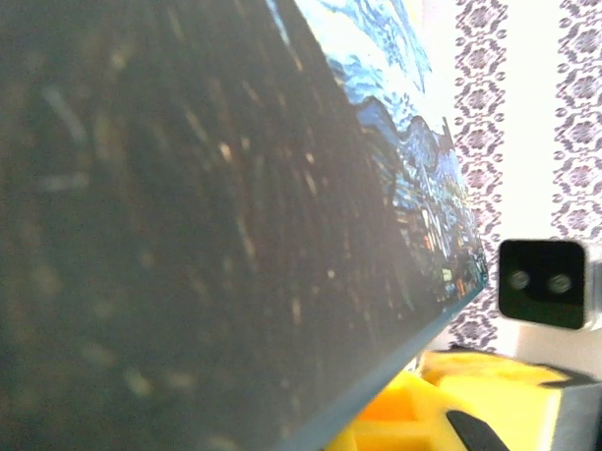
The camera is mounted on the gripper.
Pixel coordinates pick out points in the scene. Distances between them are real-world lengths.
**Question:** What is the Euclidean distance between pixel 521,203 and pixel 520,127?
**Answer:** Estimated: 0.111 m.

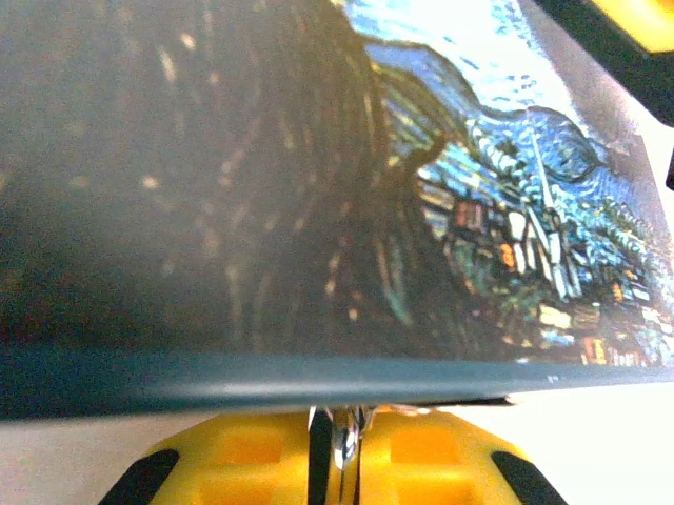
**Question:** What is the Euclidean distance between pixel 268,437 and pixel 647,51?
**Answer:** Estimated: 0.088 m.

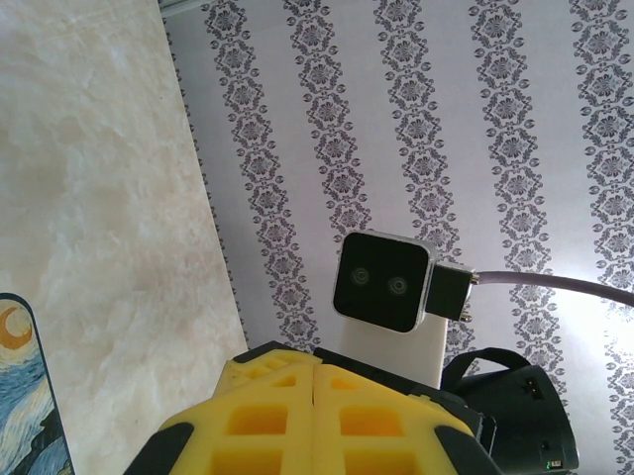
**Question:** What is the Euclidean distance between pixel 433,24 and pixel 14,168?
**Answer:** Estimated: 0.575 m.

